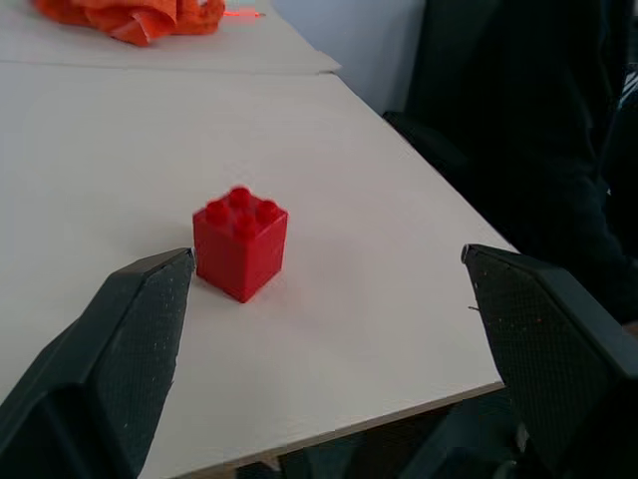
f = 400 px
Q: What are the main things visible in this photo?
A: Red toy brick, orange cloth, white tabletop, dark gripper fingers
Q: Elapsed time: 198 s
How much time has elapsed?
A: 198 s
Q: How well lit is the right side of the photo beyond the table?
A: It is very dark, with little detail visible.
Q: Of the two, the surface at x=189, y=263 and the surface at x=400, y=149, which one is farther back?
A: The surface at x=400, y=149 is more distant.
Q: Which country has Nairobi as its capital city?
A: Nairobi is the capital of Kenya.
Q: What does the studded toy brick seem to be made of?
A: It seems to be made of plastic.
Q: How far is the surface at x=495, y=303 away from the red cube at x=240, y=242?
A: That's roughly 10.7cm.
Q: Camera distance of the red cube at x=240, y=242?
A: About 16.6cm.
